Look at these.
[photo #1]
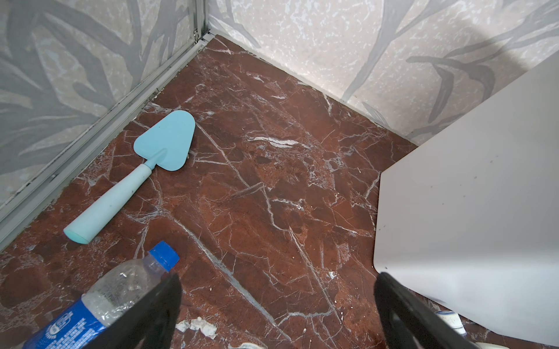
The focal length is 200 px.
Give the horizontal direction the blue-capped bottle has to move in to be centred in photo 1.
Right.

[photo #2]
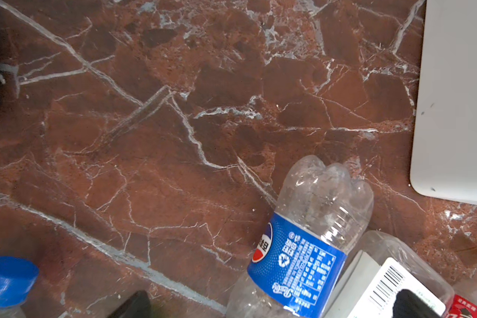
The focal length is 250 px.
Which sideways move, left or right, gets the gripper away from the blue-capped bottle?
Left.

